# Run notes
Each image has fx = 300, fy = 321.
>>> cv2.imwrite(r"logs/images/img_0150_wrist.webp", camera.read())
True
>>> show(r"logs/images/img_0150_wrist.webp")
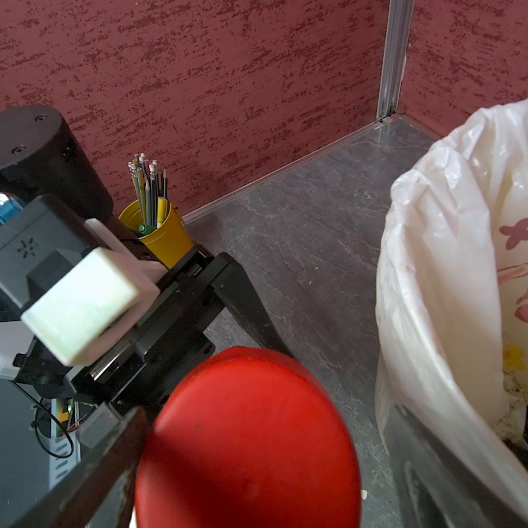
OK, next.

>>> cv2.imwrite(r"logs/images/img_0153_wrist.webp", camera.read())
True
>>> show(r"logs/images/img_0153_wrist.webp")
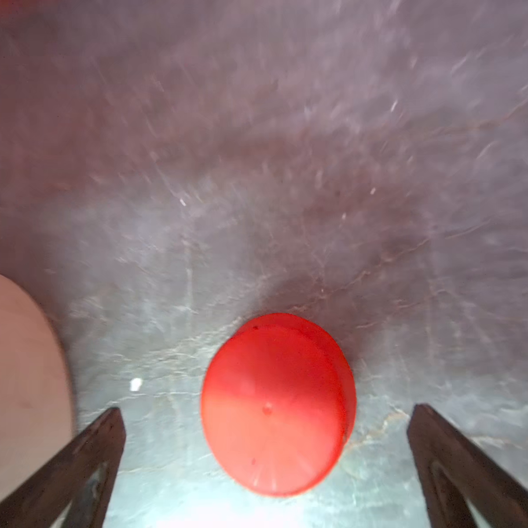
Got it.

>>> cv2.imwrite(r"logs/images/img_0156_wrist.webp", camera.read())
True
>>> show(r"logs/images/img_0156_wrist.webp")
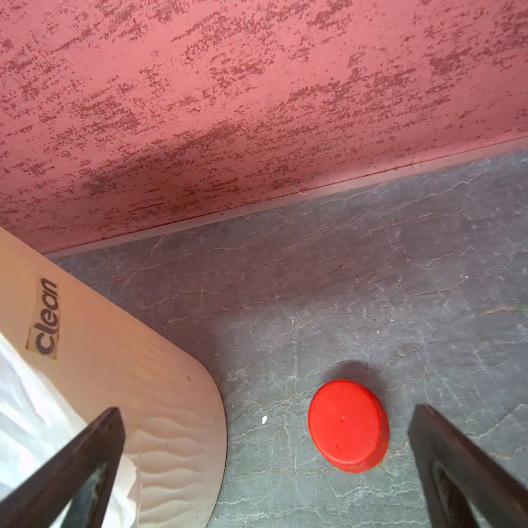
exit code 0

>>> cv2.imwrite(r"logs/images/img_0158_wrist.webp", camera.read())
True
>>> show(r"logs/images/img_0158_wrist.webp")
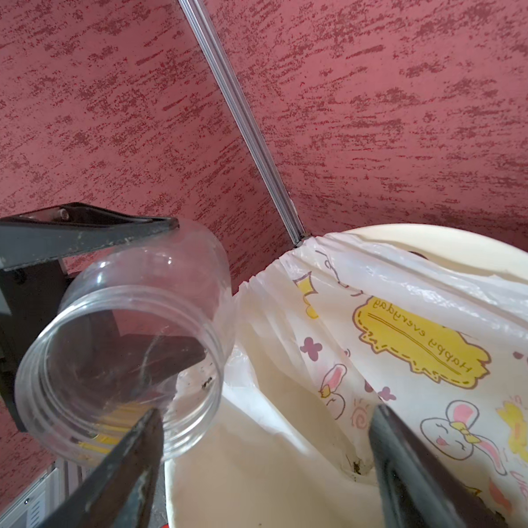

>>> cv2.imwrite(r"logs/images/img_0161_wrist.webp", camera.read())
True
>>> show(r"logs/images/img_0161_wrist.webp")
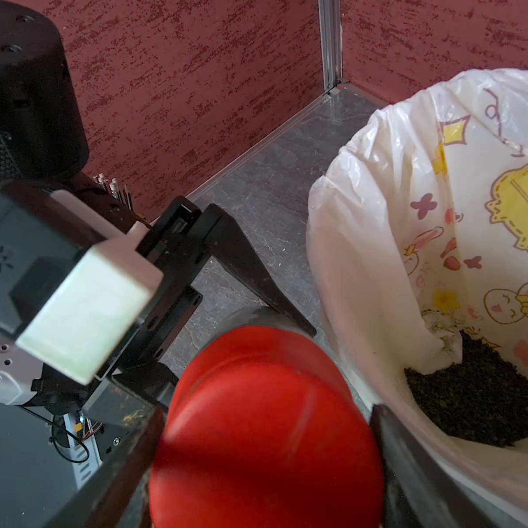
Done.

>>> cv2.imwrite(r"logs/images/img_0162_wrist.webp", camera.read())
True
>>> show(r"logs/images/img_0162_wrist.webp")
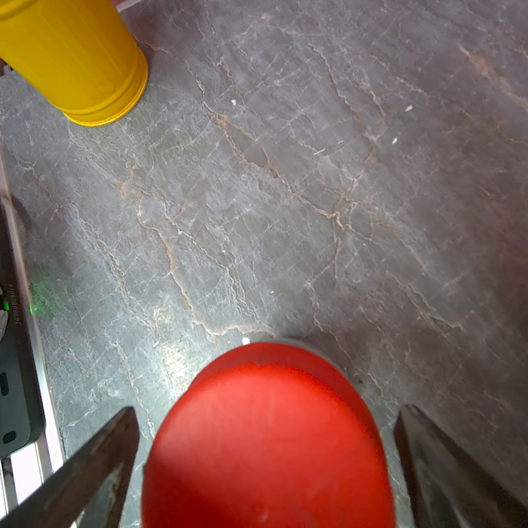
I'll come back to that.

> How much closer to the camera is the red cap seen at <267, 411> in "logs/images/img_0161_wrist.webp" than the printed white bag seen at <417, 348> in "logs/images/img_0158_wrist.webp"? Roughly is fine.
184 millimeters
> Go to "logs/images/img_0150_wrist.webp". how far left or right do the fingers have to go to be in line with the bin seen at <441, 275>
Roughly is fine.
right 107 millimeters
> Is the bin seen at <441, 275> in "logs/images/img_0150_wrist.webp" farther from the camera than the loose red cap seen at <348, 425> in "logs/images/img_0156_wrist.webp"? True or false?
false
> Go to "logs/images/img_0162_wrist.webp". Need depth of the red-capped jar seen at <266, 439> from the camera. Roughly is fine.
76 millimeters
